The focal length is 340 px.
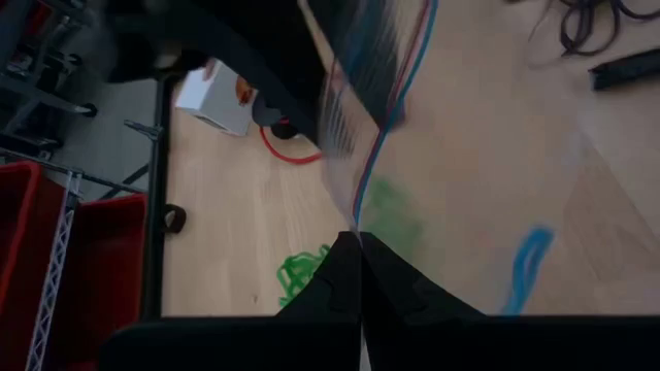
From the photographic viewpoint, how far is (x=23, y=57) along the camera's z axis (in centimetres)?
301.8

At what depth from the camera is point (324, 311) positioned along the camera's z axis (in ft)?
0.195

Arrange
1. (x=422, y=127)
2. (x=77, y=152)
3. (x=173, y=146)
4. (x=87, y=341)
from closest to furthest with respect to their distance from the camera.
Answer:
(x=422, y=127) < (x=173, y=146) < (x=87, y=341) < (x=77, y=152)

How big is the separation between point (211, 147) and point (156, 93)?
21.0 cm

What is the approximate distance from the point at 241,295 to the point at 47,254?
91.2 centimetres

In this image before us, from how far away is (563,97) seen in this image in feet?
0.778

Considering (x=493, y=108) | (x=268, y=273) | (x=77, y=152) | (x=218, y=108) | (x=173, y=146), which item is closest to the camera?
(x=493, y=108)

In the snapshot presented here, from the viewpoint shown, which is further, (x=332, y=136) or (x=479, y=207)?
(x=479, y=207)

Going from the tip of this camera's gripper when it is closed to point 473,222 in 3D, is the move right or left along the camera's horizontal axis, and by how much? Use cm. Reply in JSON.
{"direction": "right", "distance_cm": 9.4}

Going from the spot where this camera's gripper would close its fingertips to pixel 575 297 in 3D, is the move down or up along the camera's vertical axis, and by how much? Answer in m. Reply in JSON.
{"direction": "down", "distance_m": 0.047}

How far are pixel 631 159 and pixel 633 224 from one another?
0.135ft

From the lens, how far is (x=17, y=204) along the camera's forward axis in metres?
1.017

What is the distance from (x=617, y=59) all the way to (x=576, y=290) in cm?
15.0

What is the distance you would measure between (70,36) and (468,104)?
449.4 centimetres

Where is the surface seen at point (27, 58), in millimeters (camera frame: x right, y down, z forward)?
(-2801, -1197, 3043)

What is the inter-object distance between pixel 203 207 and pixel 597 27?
430 millimetres

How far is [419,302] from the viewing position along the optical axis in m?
0.063

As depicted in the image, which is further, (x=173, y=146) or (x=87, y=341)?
(x=87, y=341)

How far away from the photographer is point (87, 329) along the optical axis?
1.050 meters

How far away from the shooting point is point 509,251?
226mm

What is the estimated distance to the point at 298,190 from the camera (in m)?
0.350

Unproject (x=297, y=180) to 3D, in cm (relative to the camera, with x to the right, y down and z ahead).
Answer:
(-3.7, -0.8, 35.4)

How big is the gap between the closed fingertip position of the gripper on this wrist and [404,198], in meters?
0.179

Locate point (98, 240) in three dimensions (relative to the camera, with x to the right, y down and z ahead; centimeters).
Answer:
(-85.3, 19.1, 120.8)

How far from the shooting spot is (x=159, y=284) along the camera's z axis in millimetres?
427

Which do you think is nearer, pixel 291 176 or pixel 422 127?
pixel 422 127

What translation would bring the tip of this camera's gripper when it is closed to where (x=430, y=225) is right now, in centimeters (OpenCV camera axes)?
(6.7, 1.0, 15.2)
